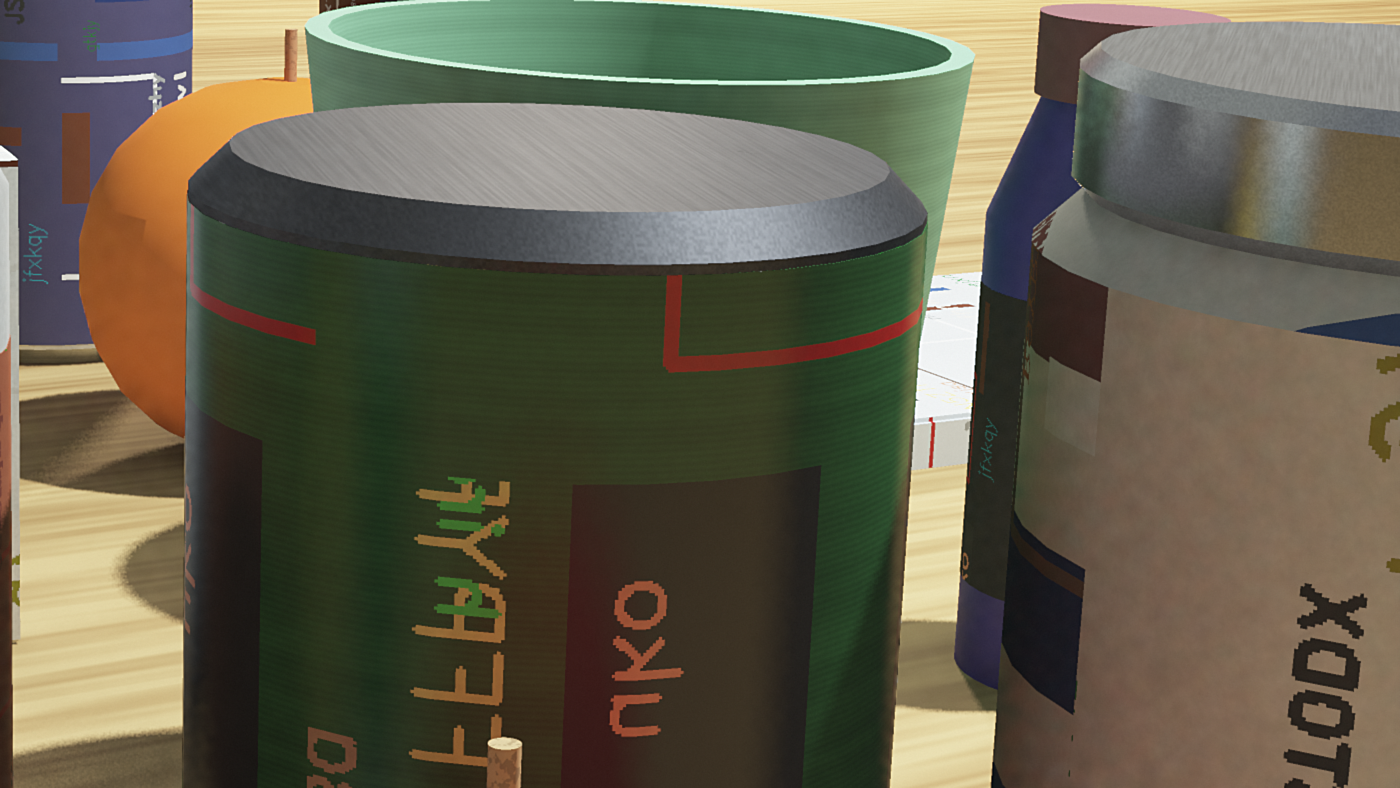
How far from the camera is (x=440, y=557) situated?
27.4cm

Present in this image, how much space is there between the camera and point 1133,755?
28.9cm

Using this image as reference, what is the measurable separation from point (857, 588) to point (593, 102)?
0.281 feet

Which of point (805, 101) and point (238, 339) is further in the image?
point (805, 101)

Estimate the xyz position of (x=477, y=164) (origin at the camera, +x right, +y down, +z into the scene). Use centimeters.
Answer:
(-2.2, -2.2, 29.2)

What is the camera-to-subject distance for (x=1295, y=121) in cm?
27.1

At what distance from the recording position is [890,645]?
30.3 centimetres

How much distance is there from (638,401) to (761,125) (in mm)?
64

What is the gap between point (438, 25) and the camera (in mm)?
421

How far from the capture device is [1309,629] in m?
0.275

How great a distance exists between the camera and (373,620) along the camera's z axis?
0.911 ft

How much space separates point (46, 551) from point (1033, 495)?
0.902 feet

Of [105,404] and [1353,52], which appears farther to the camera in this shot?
[105,404]

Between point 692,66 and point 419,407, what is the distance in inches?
6.73

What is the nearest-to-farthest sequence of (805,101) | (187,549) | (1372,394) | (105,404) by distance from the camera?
(1372,394) → (187,549) → (805,101) → (105,404)

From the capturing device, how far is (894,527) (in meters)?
0.298

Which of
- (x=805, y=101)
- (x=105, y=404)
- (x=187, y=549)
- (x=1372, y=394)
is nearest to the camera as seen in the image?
(x=1372, y=394)

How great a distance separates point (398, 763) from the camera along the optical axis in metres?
0.280

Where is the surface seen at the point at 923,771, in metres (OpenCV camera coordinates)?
(0.033, 0.056, 0.447)

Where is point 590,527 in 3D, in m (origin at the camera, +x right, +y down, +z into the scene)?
(-0.010, 0.012, 0.273)

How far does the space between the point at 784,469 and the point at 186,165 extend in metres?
0.308

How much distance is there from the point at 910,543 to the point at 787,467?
0.942ft
